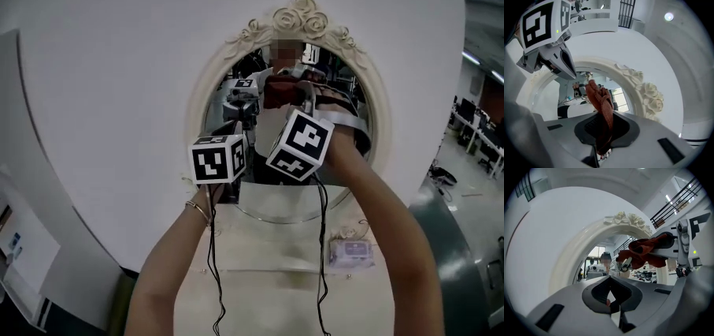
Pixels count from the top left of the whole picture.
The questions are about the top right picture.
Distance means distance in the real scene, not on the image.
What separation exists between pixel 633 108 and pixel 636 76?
0.367ft

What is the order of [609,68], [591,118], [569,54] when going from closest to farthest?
1. [591,118]
2. [569,54]
3. [609,68]

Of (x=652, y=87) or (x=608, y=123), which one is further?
(x=652, y=87)

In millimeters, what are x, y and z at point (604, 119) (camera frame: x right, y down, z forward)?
(-9, 65, 82)

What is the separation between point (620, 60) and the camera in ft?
0.625

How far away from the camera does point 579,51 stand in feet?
0.720

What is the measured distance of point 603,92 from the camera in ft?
0.335

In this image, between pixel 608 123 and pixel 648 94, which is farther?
pixel 648 94

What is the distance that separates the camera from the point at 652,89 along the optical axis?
11.6 centimetres

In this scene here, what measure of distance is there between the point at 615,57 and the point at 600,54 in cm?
6.8

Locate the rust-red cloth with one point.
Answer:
[601,104]

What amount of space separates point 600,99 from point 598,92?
0.015 m

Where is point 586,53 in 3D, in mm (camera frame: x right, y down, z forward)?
(-115, -160, 209)

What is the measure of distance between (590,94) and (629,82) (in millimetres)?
120

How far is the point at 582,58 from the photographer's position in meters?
0.186

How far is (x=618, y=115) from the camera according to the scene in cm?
7.9

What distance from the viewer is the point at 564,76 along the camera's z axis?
0.104 m

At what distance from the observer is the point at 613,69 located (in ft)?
0.557
